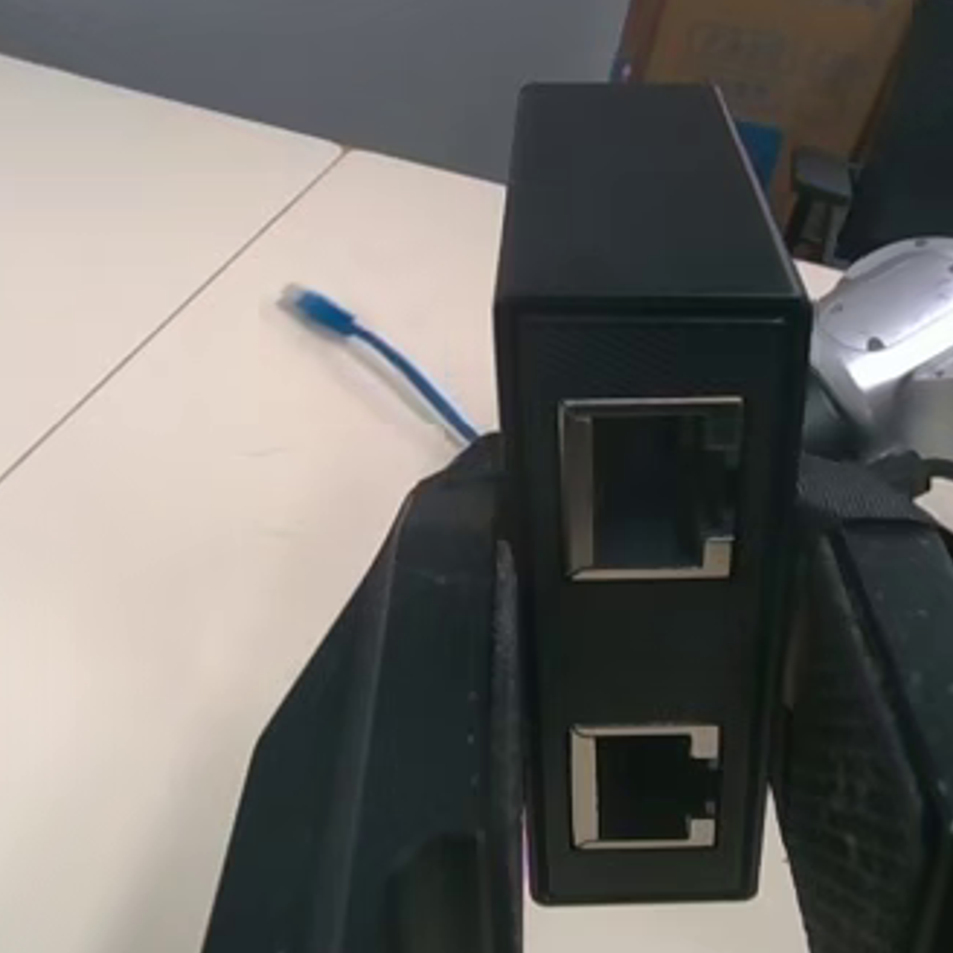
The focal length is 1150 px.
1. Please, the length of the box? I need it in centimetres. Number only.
7.3
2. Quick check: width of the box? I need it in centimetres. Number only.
1.9
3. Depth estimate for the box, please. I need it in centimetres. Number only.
7.8
